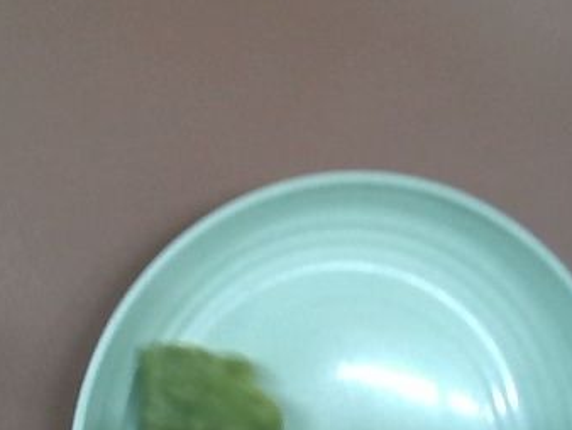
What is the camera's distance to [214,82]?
0.258m

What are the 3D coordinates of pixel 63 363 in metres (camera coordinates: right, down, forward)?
(-0.078, 0.052, 0.226)

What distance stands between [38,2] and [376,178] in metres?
0.145

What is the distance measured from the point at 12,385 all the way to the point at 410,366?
0.143 m

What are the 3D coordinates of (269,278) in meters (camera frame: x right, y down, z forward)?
(-0.006, 0.023, 0.238)

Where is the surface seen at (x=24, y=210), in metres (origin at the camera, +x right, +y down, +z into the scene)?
(-0.094, -0.001, 0.234)

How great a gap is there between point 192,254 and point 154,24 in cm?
9.8

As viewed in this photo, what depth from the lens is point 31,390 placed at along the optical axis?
0.222 m

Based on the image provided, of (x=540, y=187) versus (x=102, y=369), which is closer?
(x=102, y=369)

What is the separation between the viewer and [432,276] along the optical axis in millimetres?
251

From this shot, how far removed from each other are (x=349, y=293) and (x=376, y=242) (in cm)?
2.2

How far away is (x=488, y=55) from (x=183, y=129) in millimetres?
134

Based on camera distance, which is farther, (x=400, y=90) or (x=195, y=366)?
(x=400, y=90)

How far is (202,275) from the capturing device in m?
0.227

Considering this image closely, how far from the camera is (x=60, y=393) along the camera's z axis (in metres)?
0.223

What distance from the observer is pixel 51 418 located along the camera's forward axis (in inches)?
8.71

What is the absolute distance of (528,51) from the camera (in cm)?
28.8

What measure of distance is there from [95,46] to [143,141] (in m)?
0.042

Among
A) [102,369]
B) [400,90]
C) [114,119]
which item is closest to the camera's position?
[102,369]

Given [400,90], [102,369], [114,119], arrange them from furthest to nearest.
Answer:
[400,90] > [114,119] > [102,369]

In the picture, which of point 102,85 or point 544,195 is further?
point 544,195

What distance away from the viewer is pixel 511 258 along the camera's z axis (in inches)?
9.79

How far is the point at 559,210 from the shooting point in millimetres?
275
